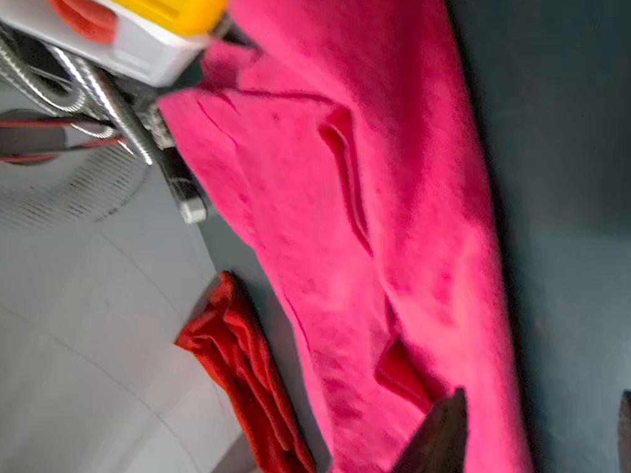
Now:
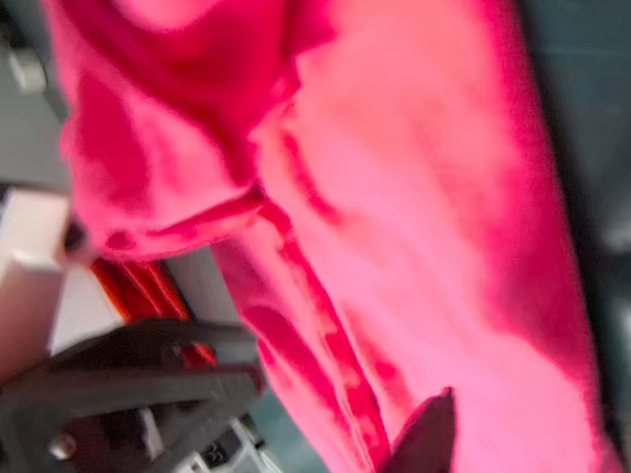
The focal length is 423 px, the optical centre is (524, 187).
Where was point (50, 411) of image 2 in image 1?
out of view
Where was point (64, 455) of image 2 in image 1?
out of view
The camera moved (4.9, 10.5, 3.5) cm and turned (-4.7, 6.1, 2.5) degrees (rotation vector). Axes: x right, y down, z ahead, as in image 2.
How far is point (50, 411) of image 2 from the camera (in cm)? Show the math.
In image 1: out of view, so can't triangulate
Depth by eye ≈ 16.0 cm
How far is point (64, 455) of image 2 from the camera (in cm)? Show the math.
In image 1: out of view, so can't triangulate
Depth by eye ≈ 16.2 cm
